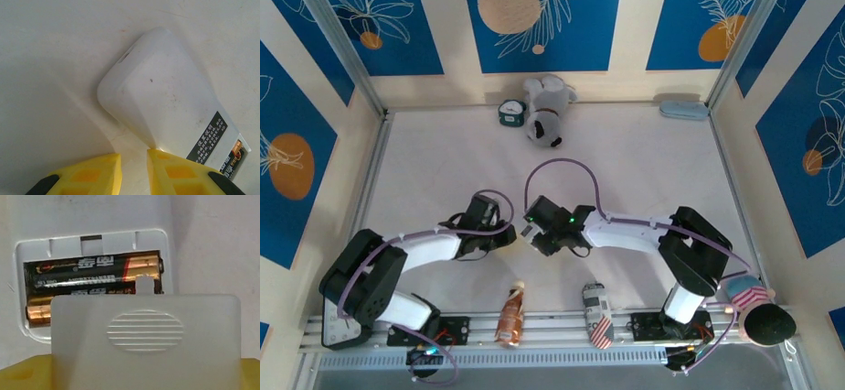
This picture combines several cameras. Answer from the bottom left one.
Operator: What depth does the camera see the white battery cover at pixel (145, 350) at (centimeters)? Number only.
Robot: 9.3
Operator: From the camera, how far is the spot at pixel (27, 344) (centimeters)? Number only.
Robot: 13.5
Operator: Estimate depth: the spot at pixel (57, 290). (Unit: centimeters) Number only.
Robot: 11.7
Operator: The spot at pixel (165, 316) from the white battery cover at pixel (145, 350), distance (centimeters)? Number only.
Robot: 1.0
